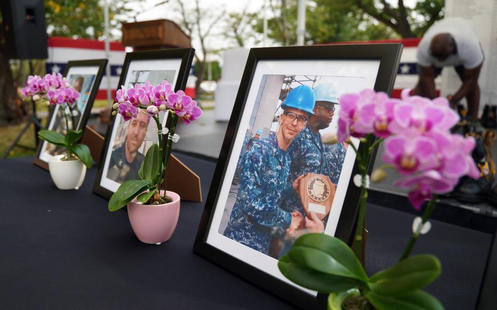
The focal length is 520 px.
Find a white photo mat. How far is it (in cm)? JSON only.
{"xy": [347, 166], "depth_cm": 74.4}
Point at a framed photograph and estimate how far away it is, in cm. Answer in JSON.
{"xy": [138, 128], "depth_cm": 112.3}
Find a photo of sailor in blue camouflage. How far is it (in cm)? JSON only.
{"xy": [280, 163], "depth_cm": 81.5}
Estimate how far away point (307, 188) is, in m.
0.776
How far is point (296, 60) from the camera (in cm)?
83.7
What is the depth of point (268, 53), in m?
0.875
